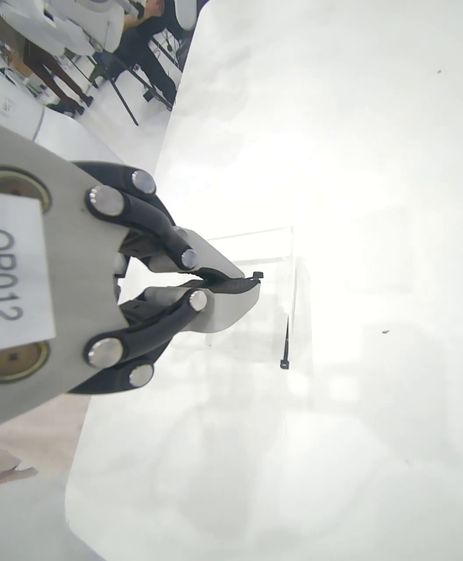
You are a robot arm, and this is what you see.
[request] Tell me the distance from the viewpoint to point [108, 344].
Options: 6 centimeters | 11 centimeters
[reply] 6 centimeters
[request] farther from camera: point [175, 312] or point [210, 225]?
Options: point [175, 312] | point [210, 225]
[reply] point [210, 225]
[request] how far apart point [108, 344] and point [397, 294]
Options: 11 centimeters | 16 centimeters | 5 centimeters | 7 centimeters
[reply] 16 centimeters
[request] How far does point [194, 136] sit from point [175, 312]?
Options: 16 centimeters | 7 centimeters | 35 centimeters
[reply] 35 centimeters
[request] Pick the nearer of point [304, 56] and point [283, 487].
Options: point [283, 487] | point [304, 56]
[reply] point [283, 487]
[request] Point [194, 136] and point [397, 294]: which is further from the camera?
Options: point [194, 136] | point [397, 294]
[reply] point [194, 136]
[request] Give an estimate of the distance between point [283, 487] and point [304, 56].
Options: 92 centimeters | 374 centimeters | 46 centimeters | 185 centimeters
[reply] 46 centimeters
